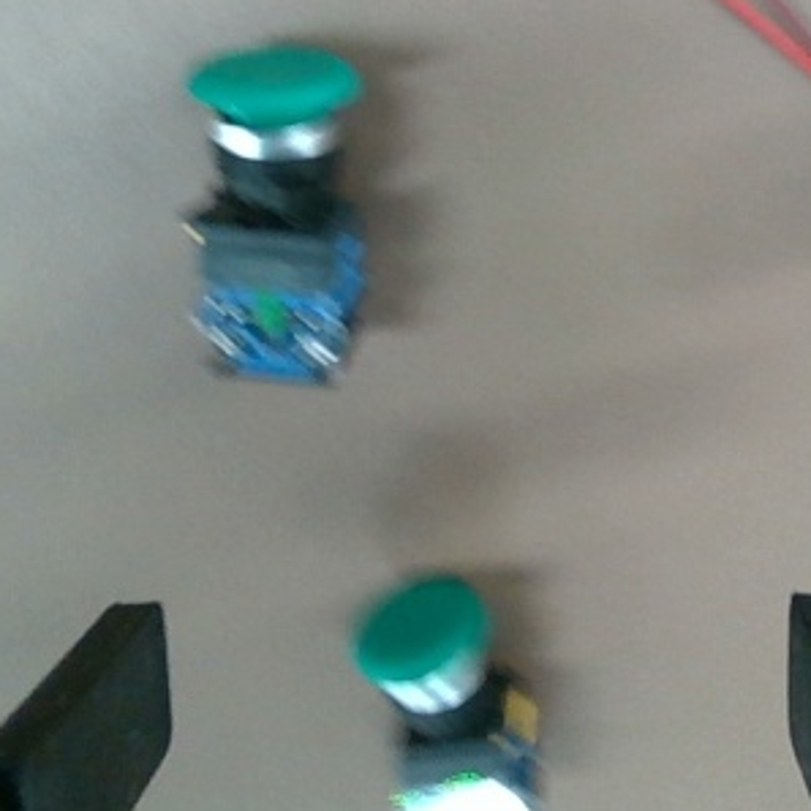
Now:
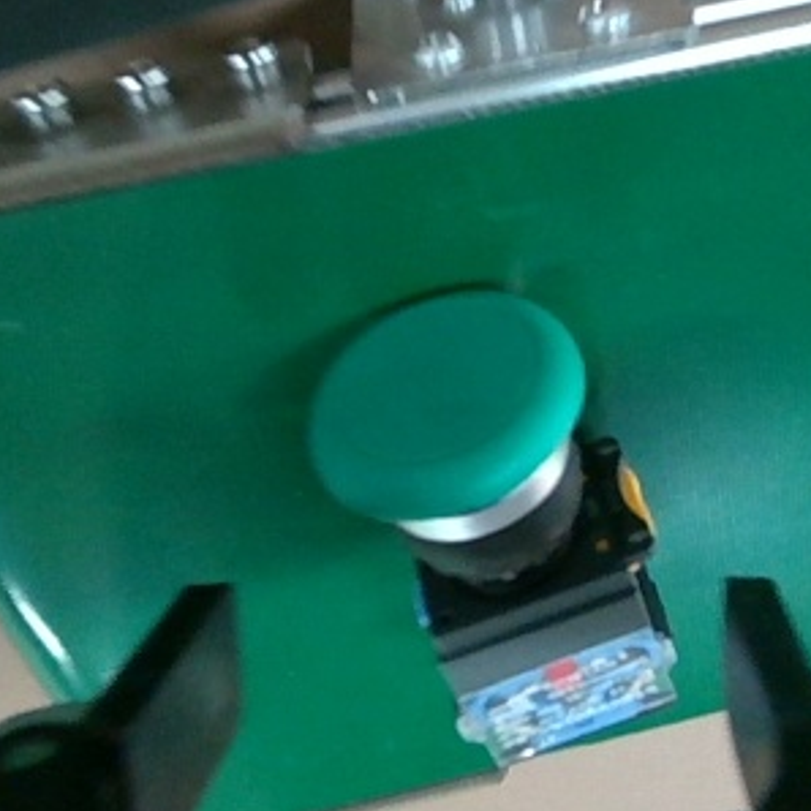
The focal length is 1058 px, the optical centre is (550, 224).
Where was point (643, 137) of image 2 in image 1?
out of view
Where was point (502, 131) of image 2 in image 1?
out of view
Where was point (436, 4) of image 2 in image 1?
out of view
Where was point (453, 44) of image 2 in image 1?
out of view
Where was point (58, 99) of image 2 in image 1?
out of view
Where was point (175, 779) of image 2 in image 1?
on the gripper
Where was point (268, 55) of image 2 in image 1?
out of view
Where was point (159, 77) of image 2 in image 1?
out of view
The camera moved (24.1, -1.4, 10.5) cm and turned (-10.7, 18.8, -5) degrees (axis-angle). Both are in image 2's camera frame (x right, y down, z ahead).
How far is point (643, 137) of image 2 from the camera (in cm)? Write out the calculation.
Match in image 1: out of view, so can't triangulate
Depth by eye ~ 15.1 cm
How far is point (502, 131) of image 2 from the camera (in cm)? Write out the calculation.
Match in image 1: out of view, so can't triangulate
Depth by eye ~ 14.7 cm
